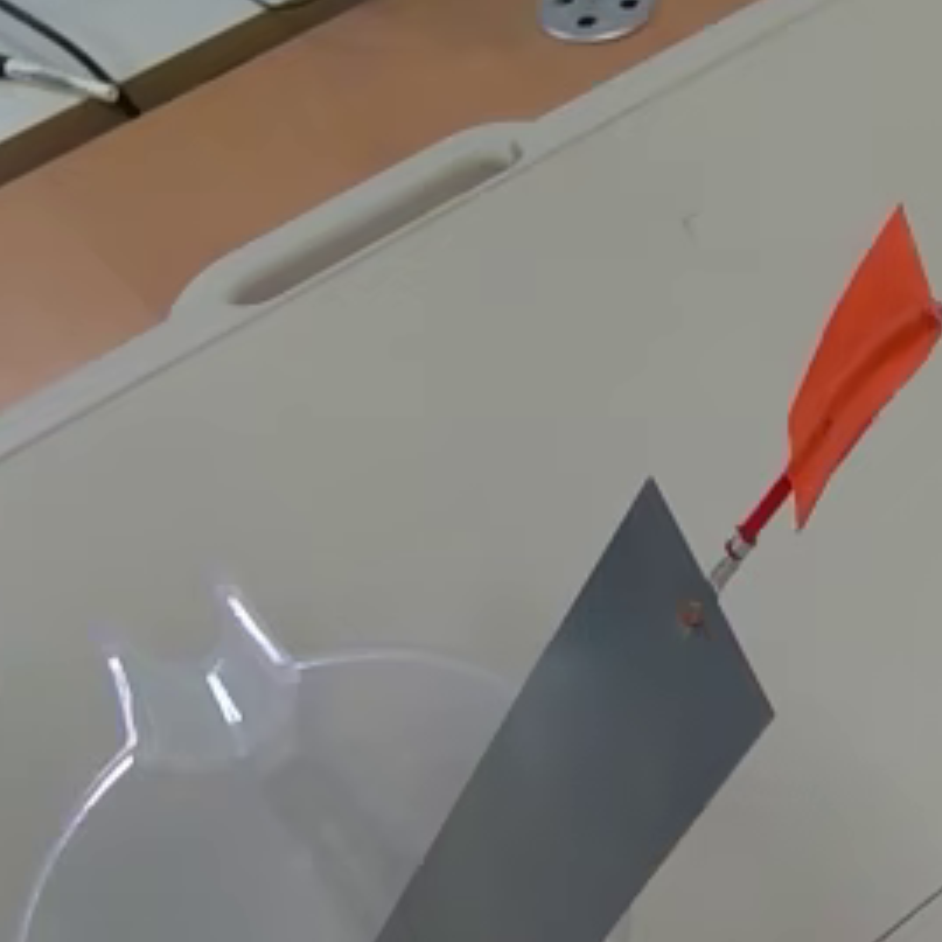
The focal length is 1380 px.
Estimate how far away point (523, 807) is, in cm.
21.0
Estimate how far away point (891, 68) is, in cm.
44.6
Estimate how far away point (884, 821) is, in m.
0.298
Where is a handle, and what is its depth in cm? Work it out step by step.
Position in the image: (481, 155)
Edge pixels: (177, 317), (526, 131)
Apparent size = sqrt((526 - 177)^2 + (317 - 131)^2) = 395 px
Physical size ≈ 13.1 cm
Distance = focal length * physical size / apparent size = 1380 * 13.1 / 395 = 45.8 cm
